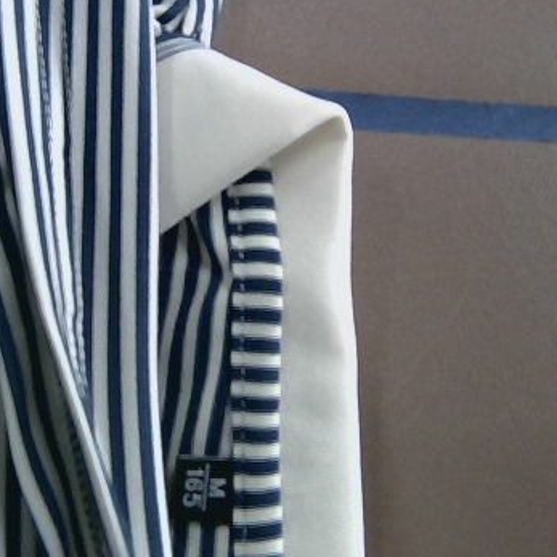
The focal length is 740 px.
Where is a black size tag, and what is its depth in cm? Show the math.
Position in the image: (204, 479)
Edge pixels: (202, 456), (202, 522)
Apparent size = 522 - 456 = 66 px
Real size ≈ 1.4 cm
Distance = focal length · real size / apparent size = 740 · 1.4 / 66 = 15.7 cm
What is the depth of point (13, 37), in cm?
15.9
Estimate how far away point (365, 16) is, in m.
0.194
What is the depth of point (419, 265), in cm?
18.6
